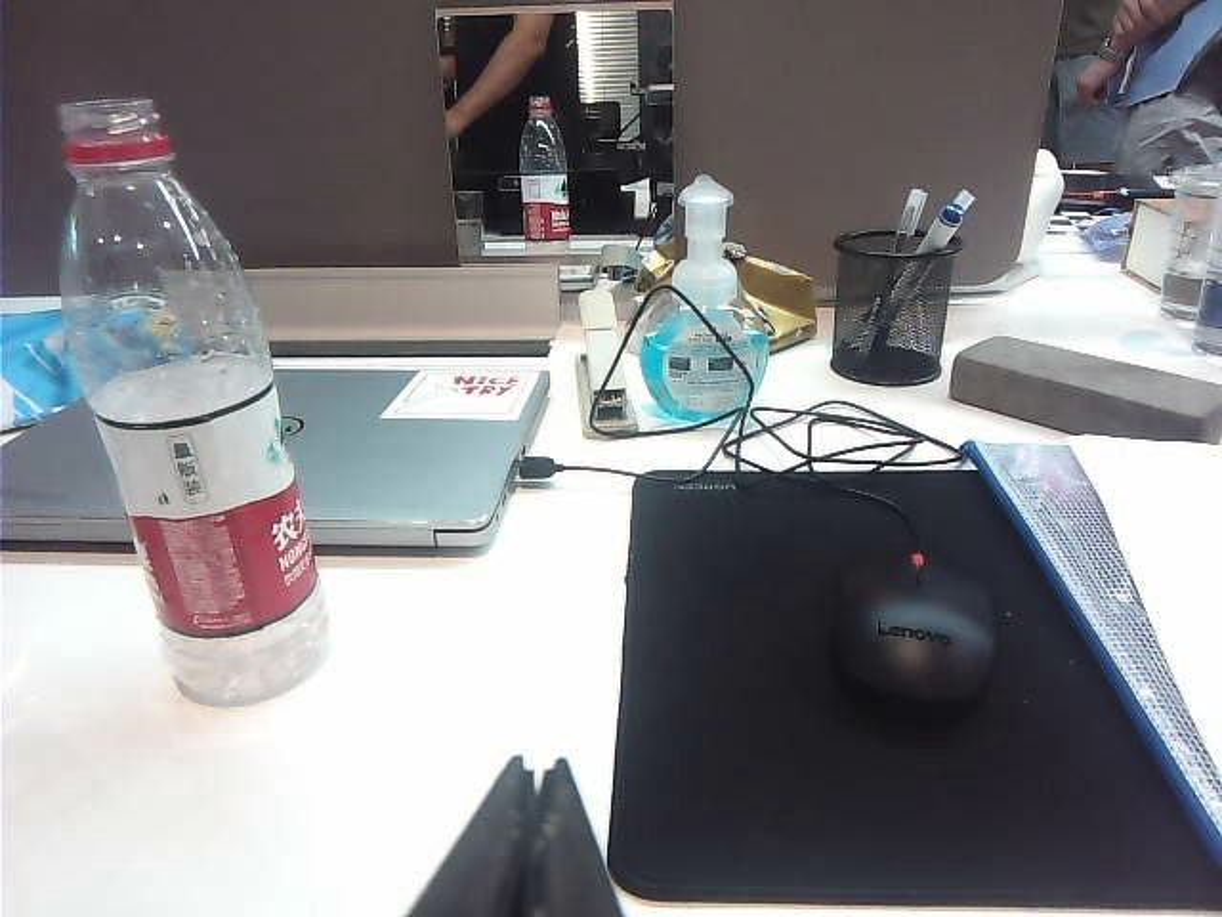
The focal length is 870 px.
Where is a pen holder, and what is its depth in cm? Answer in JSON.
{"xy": [892, 295], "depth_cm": 62.8}
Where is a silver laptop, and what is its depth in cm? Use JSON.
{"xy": [405, 453], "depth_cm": 51.4}
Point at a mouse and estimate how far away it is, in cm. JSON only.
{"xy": [913, 640], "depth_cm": 33.3}
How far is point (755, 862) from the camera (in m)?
0.28
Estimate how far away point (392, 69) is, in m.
0.75
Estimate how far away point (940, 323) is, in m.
0.65
